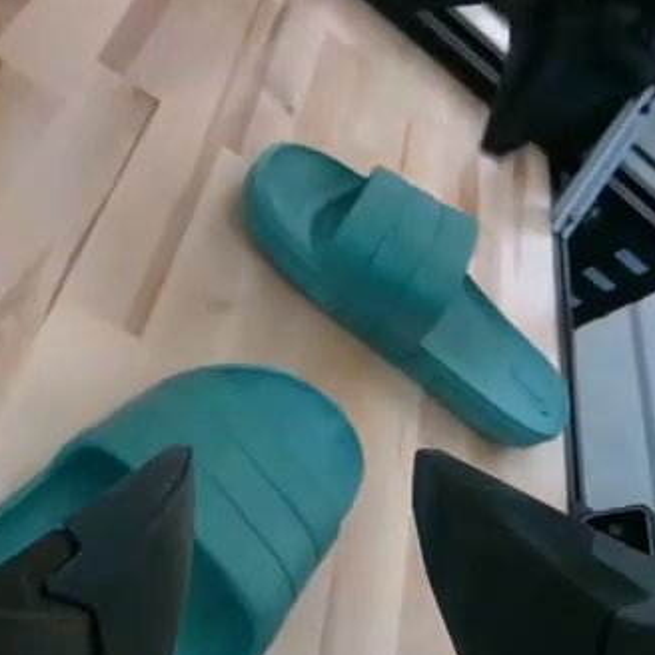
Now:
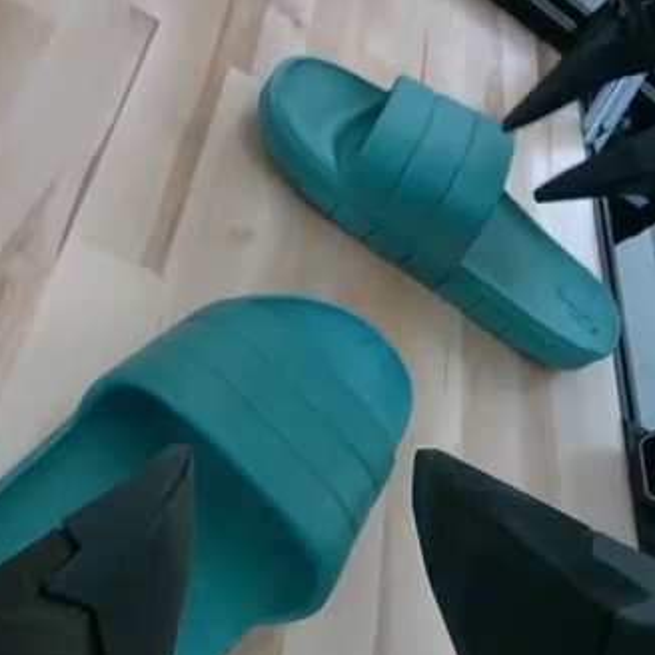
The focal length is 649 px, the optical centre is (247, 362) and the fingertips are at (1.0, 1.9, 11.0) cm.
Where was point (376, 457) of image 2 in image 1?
[321, 525]
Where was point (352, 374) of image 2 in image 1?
[307, 445]
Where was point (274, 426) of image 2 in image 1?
[227, 493]
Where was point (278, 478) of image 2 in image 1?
[226, 541]
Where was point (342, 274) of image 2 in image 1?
[311, 347]
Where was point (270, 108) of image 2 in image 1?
[255, 189]
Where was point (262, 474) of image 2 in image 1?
[212, 537]
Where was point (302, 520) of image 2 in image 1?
[245, 581]
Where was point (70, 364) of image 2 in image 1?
[47, 420]
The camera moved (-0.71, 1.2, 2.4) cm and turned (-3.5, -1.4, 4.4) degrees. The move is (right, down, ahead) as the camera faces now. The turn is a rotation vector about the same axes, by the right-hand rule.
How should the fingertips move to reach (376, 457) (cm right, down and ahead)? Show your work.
Same point in image 1: (321, 525)
Lens distortion: small
Without the rotation = (321, 525) rotated by (3.5, 1.4, -4.4) degrees = (347, 477)
Shift in x = 347 - 376 = -29 px
Pixels from centre = 347 - 247 = 100 px
Depth = (focal length * move right - pixels from centre * move ahead) / shift = (649 * (-0.71) - 100 * 2.4) / (-29) = (-460.79 - 240) / (-29) = -700.79 / (-29) = 24.2 cm
Right of the camera = (x - centre x) * depth / focal length = (376 - 247) * 24.2 / 649 = 4.8 cm
Down from the camera = (y - centre y) * depth / focal length = (457 - 362) * 24.2 / 649 = 3.5 cm
From the fingertips = (right, down, depth) - fingertips = (4.8, 3.5, 24.2) - (1.0, 1.9, 11.0) = (3.8, 1.6, 13.2) cm
Between the fingers? no
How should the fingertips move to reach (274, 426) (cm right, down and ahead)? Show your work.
Same point in image 1: (227, 493)
Lens distortion: small
Without the rotation = (227, 493) rotated by (3.5, 1.4, -4.4) degrees = (251, 453)
Shift in y = 453 - 426 = 27 px
Pixels from centre = 453 - 362 = 91 px
Depth = (focal length * move down - pixels from centre * move ahead) / shift = (649 * 1.2 - 91 * 2.4) / 27 = (778.8 - 218.4) / 27 = 560.4 / 27 = 20.8 cm
Right of the camera = (x - centre x) * depth / focal length = (274 - 247) * 20.8 / 649 = 0.9 cm
Down from the camera = (y - centre y) * depth / focal length = (426 - 362) * 20.8 / 649 = 2.1 cm
From the fingertips = (right, down, depth) - fingertips = (0.9, 2.1, 20.8) - (1.0, 1.9, 11.0) = (-0.1, 0.2, 9.8) cm
Between the fingers? no
